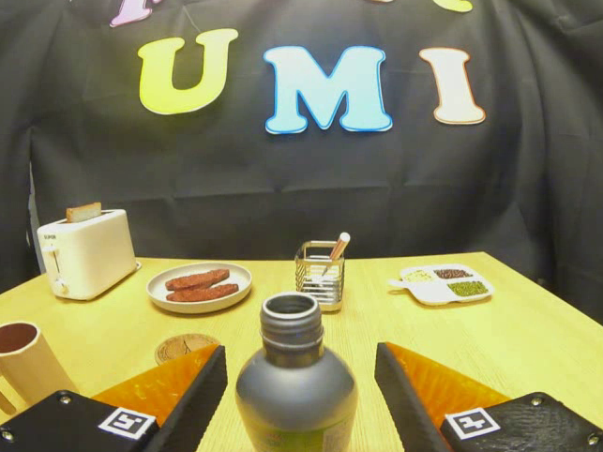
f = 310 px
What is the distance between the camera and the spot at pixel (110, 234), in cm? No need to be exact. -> 56 cm
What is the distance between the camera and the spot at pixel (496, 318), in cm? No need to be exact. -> 36 cm
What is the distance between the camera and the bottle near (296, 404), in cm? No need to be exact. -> 11 cm
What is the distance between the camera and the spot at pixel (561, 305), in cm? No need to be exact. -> 34 cm
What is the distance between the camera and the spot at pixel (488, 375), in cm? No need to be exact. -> 25 cm
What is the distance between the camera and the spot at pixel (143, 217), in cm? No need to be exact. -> 82 cm
